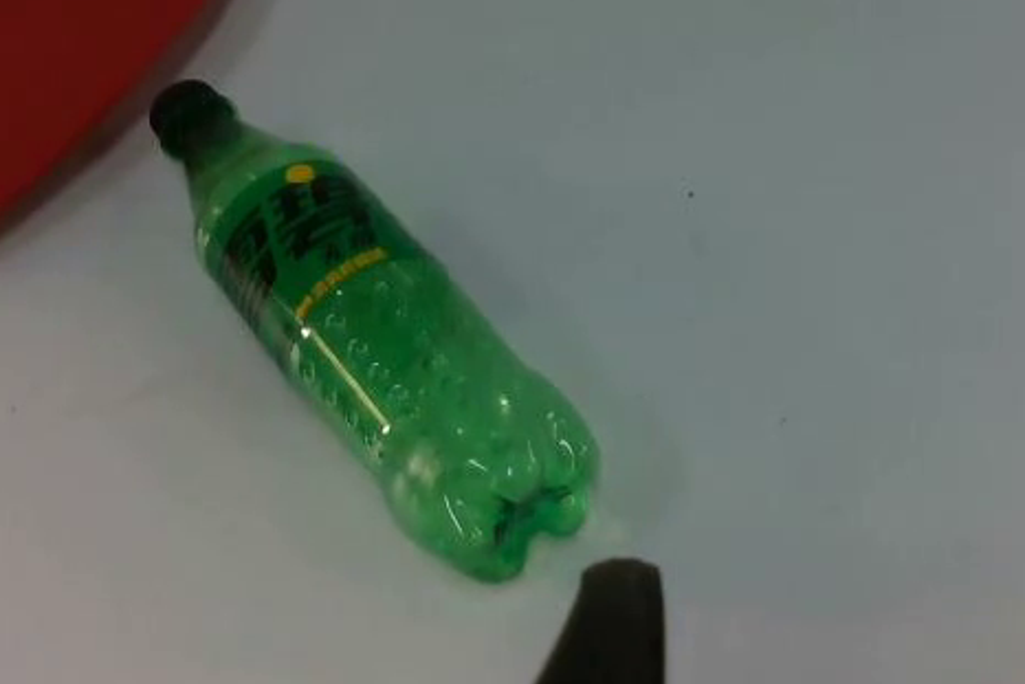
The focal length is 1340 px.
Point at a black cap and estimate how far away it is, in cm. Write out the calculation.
Position in the image: (188, 108)
Endpoints: (157, 135), (214, 90)
Span in the image = √((214 - 157)² + (135 - 90)²) = 73 px
Actual span ≈ 2.8 cm
Depth = focal length · actual span / span in the image = 1340 · 2.8 / 73 = 51.4 cm
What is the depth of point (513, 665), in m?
0.409
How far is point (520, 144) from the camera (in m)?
0.553
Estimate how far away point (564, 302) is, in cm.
49.9
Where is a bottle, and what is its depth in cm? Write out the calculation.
Position in the image: (480, 454)
Endpoints: (286, 374), (436, 259)
Span in the image = √((436 - 286)² + (374 - 259)²) = 189 px
Actual span ≈ 6.3 cm
Depth = focal length · actual span / span in the image = 1340 · 6.3 / 189 = 44.7 cm
